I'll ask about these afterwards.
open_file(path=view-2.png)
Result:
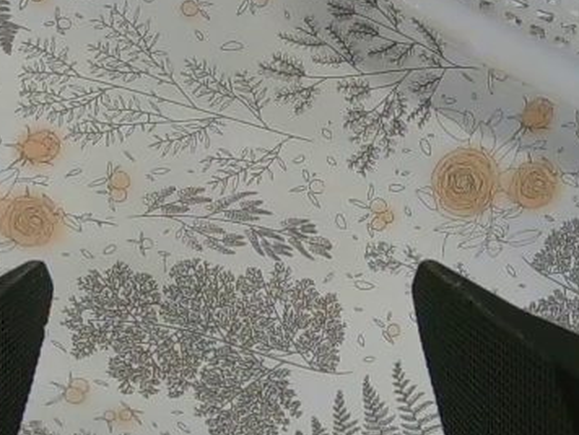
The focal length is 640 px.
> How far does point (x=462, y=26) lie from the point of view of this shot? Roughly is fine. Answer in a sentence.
Looking through the camera, point (x=462, y=26) is about 24 centimetres away.
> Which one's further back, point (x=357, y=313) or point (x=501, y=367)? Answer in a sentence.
Out of point (x=357, y=313) and point (x=501, y=367), the one further from the camera is point (x=357, y=313).
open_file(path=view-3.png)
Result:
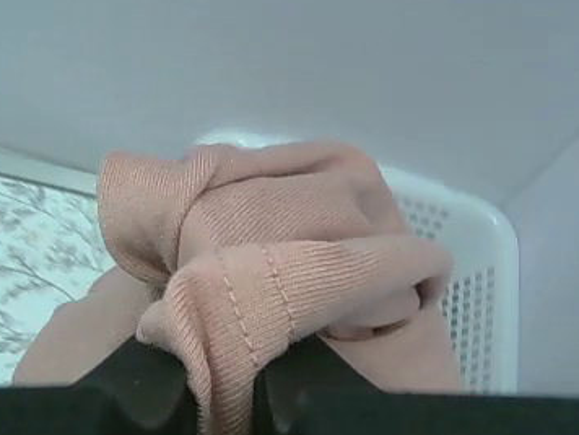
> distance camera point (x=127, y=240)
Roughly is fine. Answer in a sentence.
Seen from the camera, point (x=127, y=240) lies at a depth of 11 centimetres.
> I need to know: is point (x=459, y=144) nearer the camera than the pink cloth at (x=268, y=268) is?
Nope.
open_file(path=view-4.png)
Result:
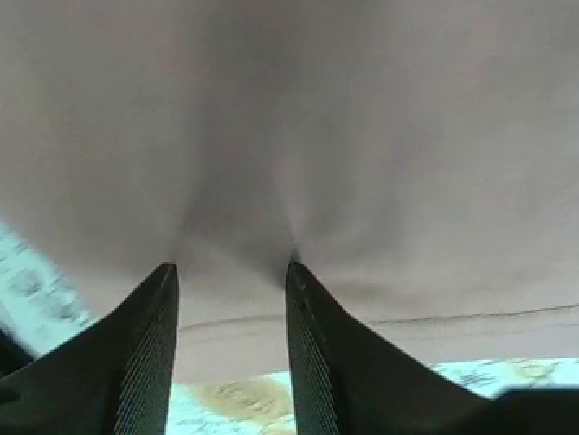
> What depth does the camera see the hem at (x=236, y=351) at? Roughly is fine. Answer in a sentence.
From the viewpoint of this photo, the hem at (x=236, y=351) is 19 centimetres away.
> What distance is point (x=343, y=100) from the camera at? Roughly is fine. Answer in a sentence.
Point (x=343, y=100) lies at roughly 11 centimetres from the camera.
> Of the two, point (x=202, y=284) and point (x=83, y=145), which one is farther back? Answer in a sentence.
Between point (x=202, y=284) and point (x=83, y=145), the greater distance from the camera belongs to point (x=202, y=284).
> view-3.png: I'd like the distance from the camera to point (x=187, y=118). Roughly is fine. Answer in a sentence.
The camera is separated from point (x=187, y=118) by 49 centimetres.
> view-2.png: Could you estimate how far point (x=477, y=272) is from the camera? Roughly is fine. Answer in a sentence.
The estimated depth of point (x=477, y=272) from the camera is 38 centimetres.
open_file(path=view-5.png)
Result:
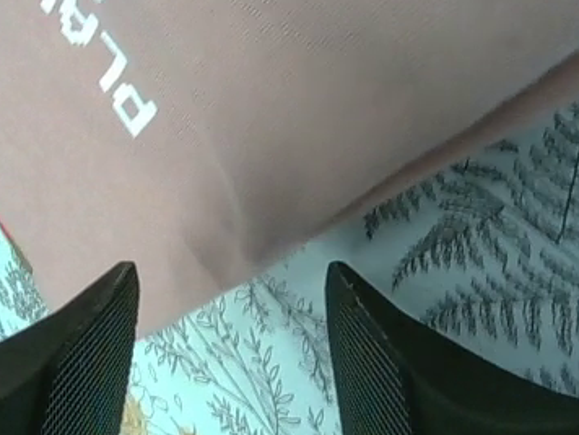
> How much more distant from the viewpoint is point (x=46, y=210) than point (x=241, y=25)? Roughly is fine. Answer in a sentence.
Subtracting the depth of point (x=241, y=25) from that of point (x=46, y=210) gives 8 centimetres.
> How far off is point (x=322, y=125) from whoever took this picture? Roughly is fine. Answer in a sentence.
The camera is separated from point (x=322, y=125) by 11 centimetres.
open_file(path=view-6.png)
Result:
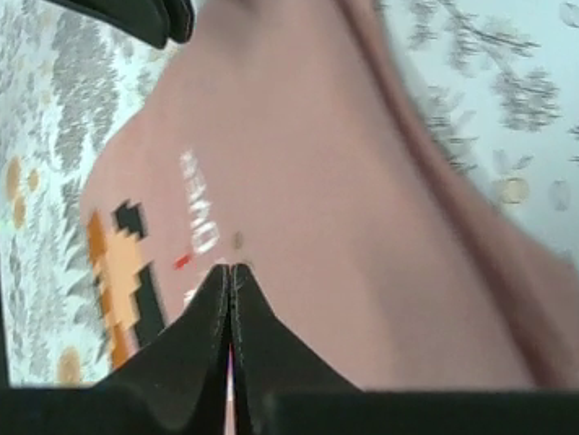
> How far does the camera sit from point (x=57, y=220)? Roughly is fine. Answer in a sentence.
The image puts point (x=57, y=220) at a depth of 46 centimetres.
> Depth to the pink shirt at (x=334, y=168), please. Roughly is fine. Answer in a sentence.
The pink shirt at (x=334, y=168) has a depth from the camera of 21 centimetres.
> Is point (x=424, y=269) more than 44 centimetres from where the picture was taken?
Nope.
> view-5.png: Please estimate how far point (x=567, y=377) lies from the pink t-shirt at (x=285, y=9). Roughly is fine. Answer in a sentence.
The Euclidean distance from point (x=567, y=377) to the pink t-shirt at (x=285, y=9) measures 9 centimetres.
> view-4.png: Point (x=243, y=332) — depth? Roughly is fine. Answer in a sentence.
Point (x=243, y=332) sits 18 centimetres from the camera.
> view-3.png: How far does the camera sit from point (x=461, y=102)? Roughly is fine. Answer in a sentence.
From the lens, point (x=461, y=102) is about 44 centimetres away.
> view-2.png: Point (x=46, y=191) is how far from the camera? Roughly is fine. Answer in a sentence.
The image puts point (x=46, y=191) at a depth of 33 centimetres.
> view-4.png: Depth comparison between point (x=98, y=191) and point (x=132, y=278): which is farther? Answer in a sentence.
In terms of distance to the camera, between point (x=98, y=191) and point (x=132, y=278) the larger belongs to point (x=132, y=278).
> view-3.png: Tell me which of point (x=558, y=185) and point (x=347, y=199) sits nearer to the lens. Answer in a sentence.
Comparing how far point (x=558, y=185) and point (x=347, y=199) are from the camera, the nearer is point (x=347, y=199).
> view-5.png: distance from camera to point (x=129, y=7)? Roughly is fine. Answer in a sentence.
The range from the camera to point (x=129, y=7) is 13 centimetres.
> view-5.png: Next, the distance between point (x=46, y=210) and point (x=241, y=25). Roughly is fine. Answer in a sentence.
Measured in 3D, the distance from point (x=46, y=210) to point (x=241, y=25) is 11 centimetres.
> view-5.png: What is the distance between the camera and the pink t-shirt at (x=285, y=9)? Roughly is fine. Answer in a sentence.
From where the picture was taken, the pink t-shirt at (x=285, y=9) is about 11 centimetres away.
